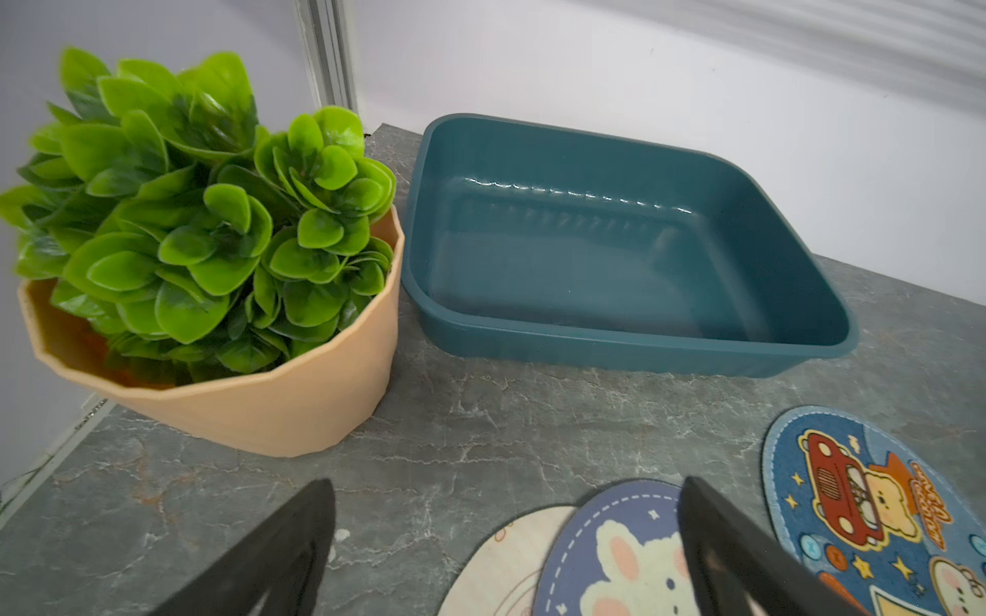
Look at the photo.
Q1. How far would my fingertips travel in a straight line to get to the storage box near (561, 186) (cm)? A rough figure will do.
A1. The separation between the fingertips and the storage box measures 35cm.

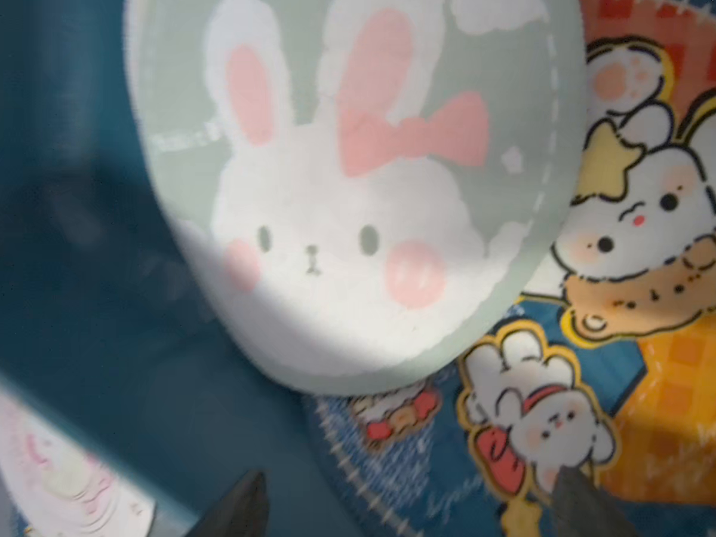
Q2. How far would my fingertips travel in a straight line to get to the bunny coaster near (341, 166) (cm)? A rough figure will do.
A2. The separation between the fingertips and the bunny coaster near (341, 166) measures 9cm.

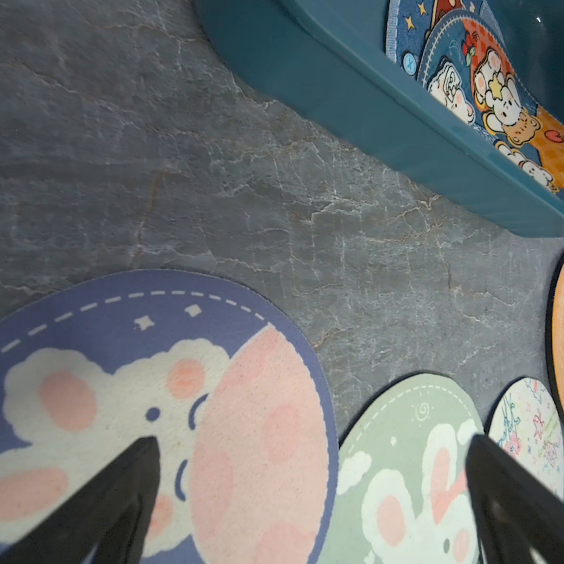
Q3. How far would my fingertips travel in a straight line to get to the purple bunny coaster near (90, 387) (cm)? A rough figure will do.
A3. The separation between the fingertips and the purple bunny coaster near (90, 387) measures 8cm.

